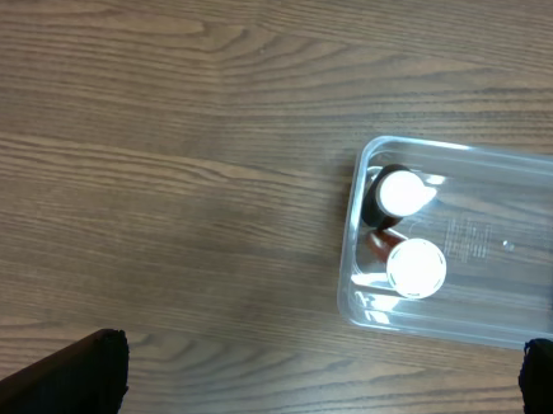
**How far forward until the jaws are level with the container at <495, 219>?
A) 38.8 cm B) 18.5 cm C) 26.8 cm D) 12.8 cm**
C)

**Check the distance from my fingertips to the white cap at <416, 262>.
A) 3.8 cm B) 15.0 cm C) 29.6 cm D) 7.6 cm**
B)

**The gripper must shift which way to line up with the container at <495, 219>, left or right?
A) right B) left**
A)

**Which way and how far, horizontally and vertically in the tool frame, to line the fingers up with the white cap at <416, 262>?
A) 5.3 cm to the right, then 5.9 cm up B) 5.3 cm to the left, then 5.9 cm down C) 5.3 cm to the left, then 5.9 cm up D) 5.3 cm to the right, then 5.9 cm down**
D)

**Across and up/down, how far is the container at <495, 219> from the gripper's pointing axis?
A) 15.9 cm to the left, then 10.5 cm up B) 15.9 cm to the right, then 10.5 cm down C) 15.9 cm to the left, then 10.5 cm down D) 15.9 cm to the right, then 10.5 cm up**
B)

